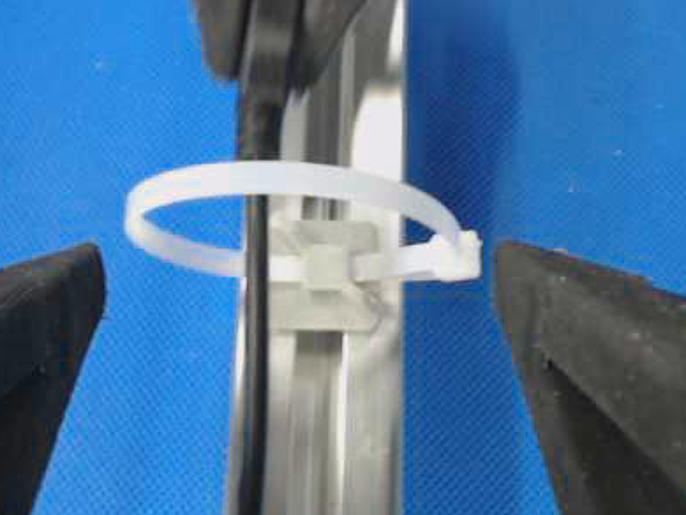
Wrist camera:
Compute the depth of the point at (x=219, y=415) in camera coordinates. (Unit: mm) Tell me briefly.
It's roughly 221 millimeters from the lens.

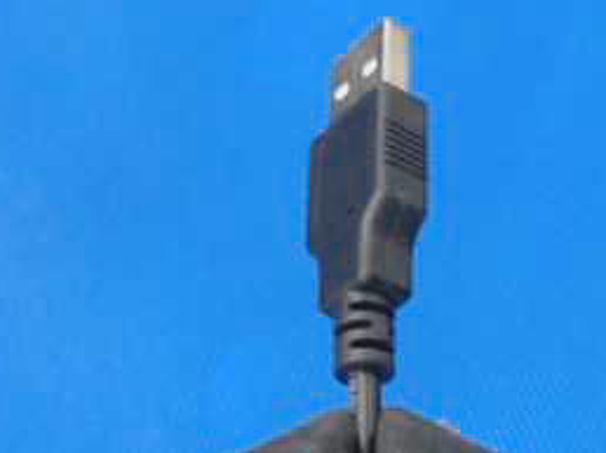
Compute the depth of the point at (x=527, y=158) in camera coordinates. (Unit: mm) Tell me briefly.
It's roughly 283 millimeters from the lens.

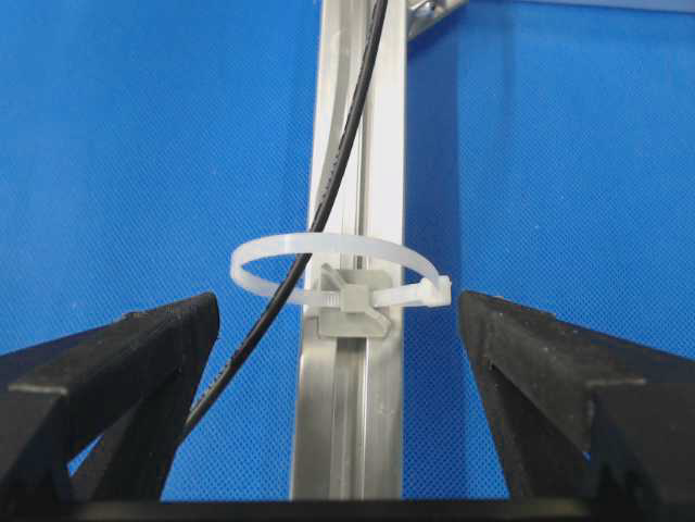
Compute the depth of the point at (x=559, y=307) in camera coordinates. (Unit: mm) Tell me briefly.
It's roughly 232 millimeters from the lens.

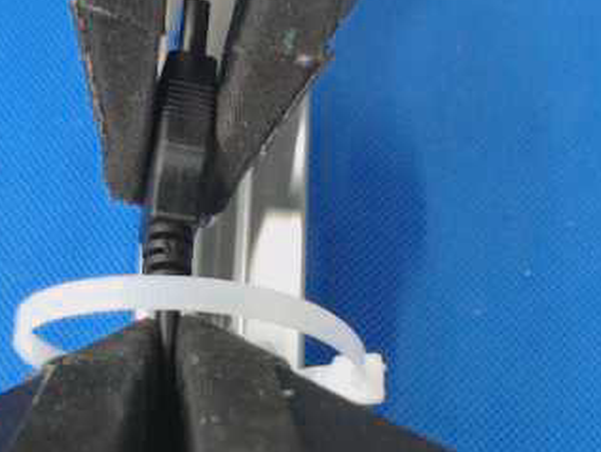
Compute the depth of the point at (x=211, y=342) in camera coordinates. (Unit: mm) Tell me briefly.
It's roughly 136 millimeters from the lens.

